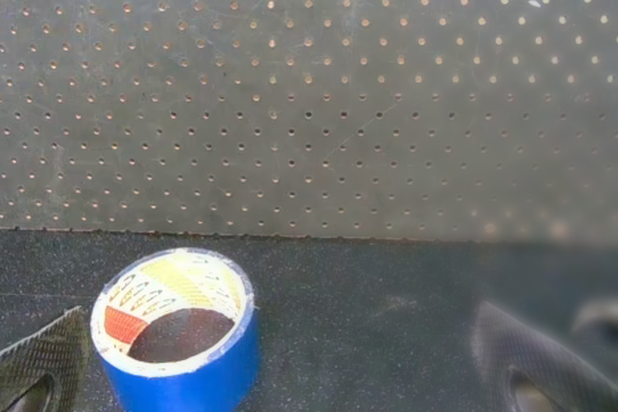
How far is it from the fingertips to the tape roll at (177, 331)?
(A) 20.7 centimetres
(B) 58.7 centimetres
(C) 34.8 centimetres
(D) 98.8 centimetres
(A)
